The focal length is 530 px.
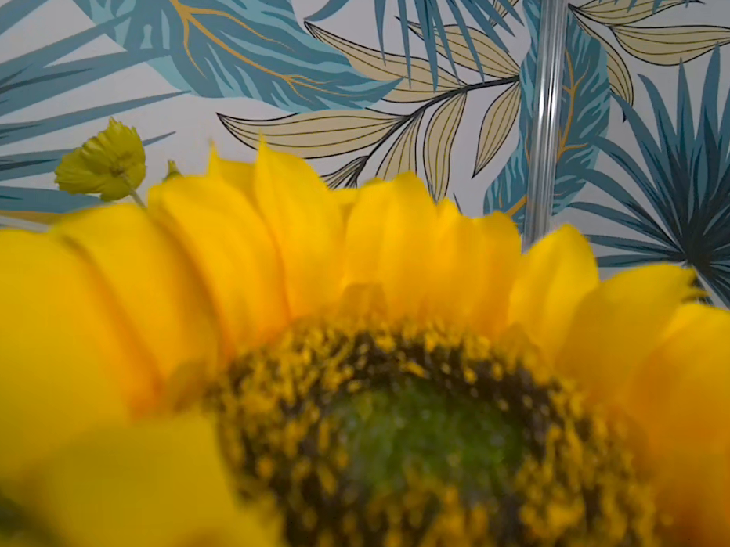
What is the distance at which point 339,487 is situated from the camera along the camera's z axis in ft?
0.25

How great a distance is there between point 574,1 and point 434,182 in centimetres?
40.4

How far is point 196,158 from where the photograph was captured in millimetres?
589

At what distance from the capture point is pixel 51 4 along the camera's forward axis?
48.5 cm

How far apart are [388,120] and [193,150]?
0.920 ft

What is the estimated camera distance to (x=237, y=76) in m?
0.60

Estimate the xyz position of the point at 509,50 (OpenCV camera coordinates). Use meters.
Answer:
(0.248, -0.356, 0.842)

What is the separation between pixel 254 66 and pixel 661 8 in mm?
609

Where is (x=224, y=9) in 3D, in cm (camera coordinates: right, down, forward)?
(-15.9, -28.2, 57.6)

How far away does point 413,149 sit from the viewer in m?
0.77

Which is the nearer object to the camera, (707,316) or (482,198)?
(707,316)

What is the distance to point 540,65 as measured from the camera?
874 millimetres

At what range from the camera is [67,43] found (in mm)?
498

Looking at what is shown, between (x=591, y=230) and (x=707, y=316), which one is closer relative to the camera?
(x=707, y=316)

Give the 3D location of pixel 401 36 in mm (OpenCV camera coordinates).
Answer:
(54, -321, 721)

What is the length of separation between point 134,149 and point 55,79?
204 mm

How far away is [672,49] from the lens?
0.72 m

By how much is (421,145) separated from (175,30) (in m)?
0.37

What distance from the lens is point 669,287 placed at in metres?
0.10
